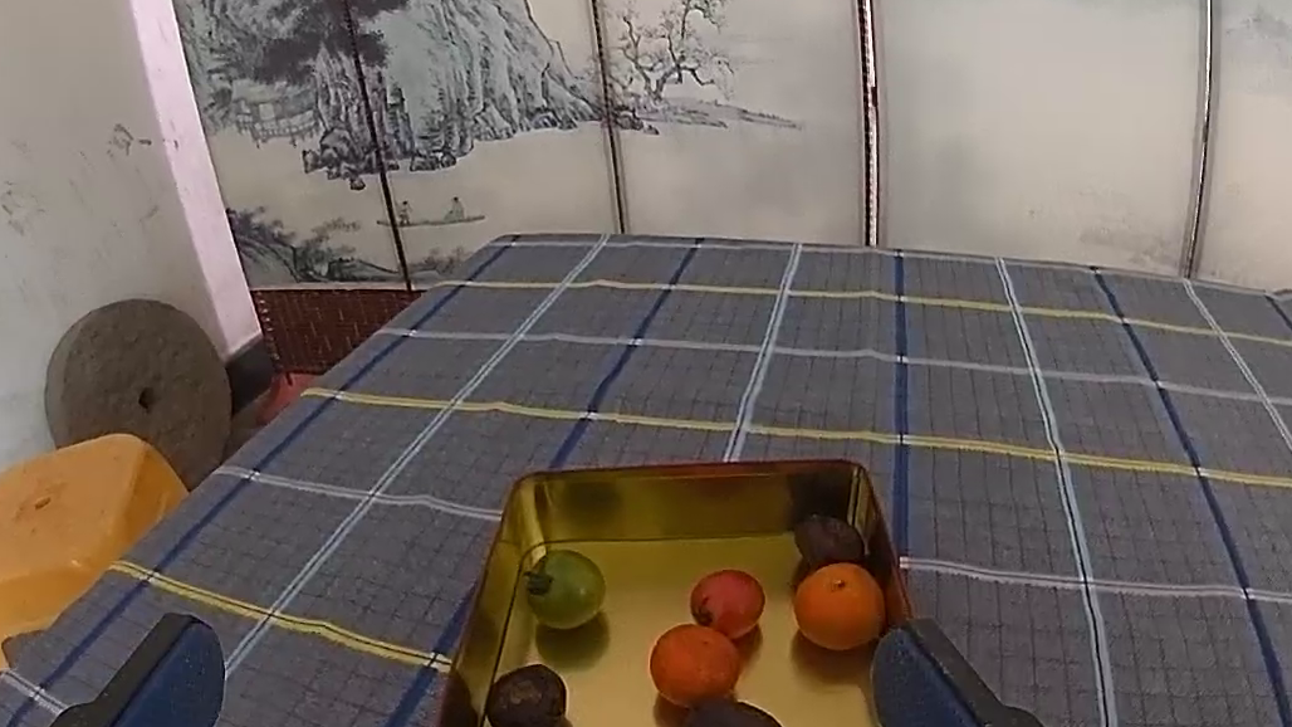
### need width of the green tomato seen at (x=566, y=590)
Reply in plain English.
Something like 3.6 centimeters.

### Checking: how far is the grey checked cloth seen at (x=1145, y=506) from the green tomato seen at (x=566, y=590)? Reply in plain English.
That's roughly 33.7 centimeters.

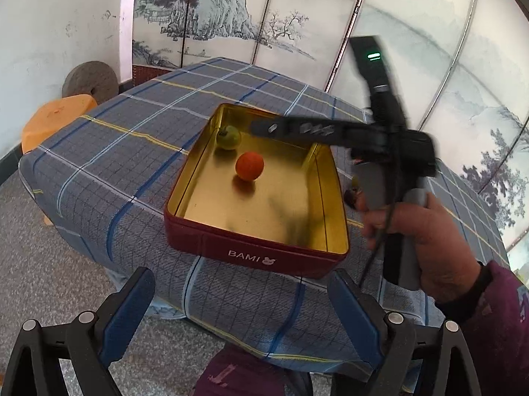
### need width of the green fruit seen at (x=227, y=137)
Reply in plain English.
Something like 3.5 centimeters.

